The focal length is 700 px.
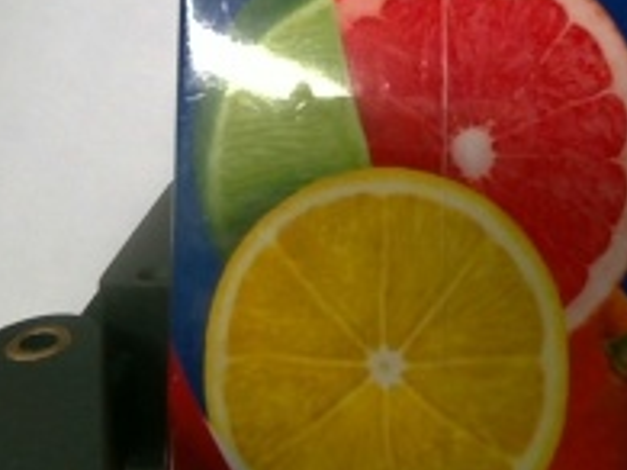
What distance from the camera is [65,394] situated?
65mm

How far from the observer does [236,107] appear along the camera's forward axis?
0.226ft

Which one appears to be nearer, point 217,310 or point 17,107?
point 217,310

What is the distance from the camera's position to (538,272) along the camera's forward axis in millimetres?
66

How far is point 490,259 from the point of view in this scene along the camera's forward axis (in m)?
0.067

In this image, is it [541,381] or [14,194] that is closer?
[541,381]

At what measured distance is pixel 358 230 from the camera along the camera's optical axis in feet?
0.222

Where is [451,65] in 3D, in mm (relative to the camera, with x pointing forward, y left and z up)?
(67, -14, 17)

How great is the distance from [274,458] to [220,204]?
0.025m

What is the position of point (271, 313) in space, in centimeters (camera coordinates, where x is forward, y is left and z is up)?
(6.8, 0.4, -0.7)

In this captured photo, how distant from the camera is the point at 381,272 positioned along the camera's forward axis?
6.7cm

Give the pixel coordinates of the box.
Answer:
(461, 204)

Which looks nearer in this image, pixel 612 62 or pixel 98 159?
pixel 612 62

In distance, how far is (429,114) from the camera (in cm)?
6.7

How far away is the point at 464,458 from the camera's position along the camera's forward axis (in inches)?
2.64

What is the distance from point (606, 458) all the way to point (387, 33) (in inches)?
1.82

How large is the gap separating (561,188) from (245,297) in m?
0.032

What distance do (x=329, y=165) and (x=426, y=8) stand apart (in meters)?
0.018
